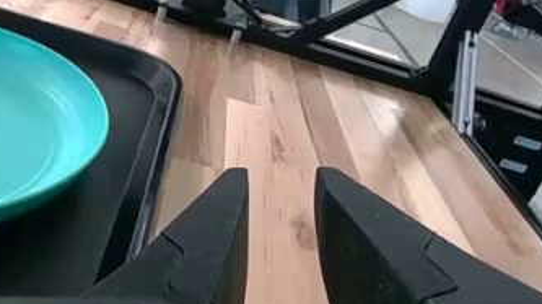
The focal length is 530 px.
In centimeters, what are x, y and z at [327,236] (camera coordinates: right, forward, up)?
(1.0, 9.7, -1.5)

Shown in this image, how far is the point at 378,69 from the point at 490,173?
0.236 m

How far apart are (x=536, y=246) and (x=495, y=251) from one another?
60 millimetres

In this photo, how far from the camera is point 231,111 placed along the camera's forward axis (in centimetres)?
53.7

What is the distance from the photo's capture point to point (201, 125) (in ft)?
1.600

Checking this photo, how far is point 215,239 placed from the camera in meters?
0.074

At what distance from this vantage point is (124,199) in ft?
1.156

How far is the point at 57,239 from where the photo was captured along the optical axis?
0.301 meters

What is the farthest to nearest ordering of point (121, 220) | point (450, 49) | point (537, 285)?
point (450, 49) → point (537, 285) → point (121, 220)

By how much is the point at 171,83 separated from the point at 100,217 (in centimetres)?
19.2

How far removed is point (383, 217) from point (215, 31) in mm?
674

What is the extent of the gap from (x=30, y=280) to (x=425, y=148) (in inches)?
18.50

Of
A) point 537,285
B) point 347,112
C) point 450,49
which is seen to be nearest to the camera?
point 537,285

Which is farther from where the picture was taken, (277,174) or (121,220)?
(277,174)

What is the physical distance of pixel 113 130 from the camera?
0.422 metres

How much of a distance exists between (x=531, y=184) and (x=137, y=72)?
673mm

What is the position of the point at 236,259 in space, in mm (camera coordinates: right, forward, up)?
(-5, 76, -15)

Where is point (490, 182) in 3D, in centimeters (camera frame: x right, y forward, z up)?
(24.1, 60.0, -3.2)

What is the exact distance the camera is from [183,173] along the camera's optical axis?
412 mm

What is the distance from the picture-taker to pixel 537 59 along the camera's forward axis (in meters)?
5.026

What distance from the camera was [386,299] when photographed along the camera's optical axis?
71 mm

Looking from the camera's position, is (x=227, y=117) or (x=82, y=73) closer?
(x=82, y=73)

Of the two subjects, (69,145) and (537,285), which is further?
(537,285)
